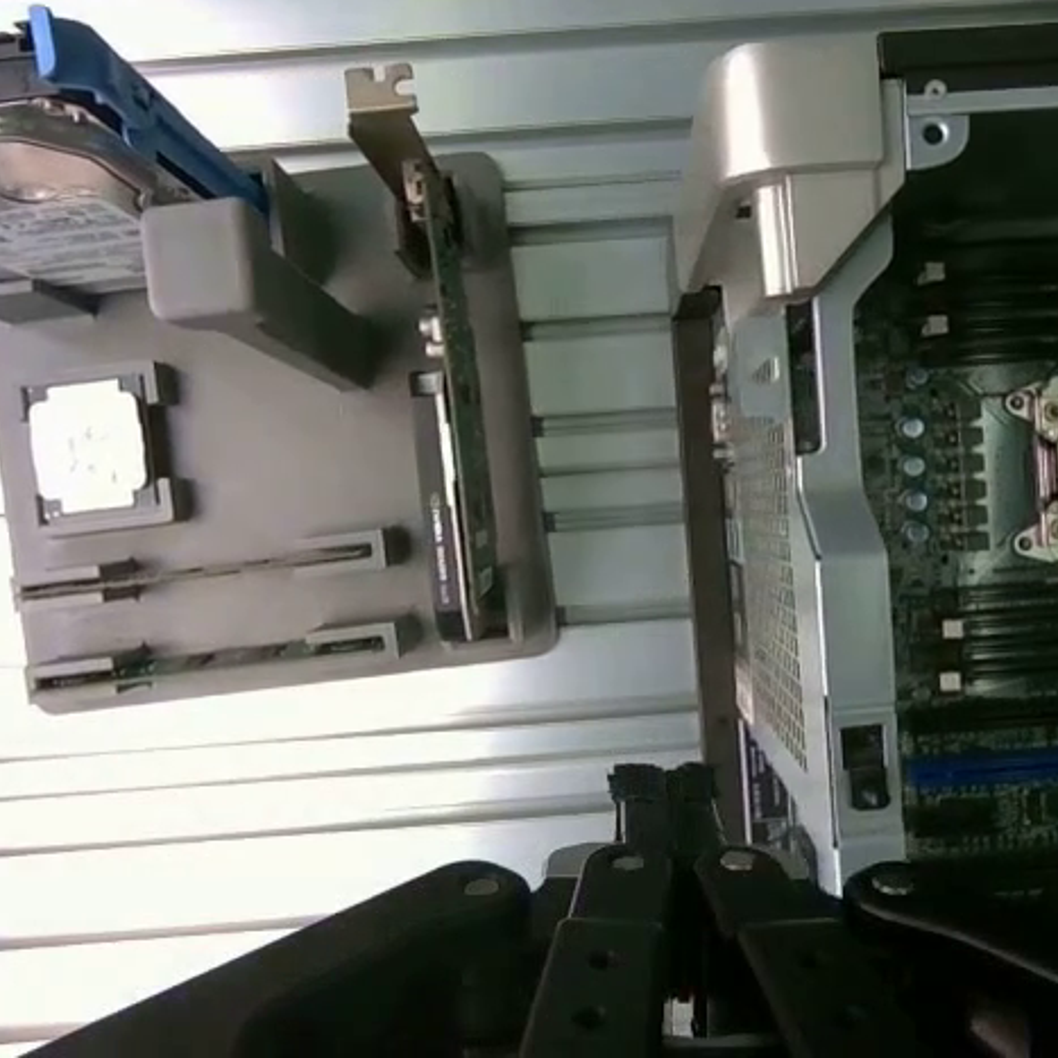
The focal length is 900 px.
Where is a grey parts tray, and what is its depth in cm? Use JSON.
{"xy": [295, 467], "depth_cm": 36.0}
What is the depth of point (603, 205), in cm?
37.0
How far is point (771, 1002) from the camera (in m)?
0.078
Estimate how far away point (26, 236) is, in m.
0.283
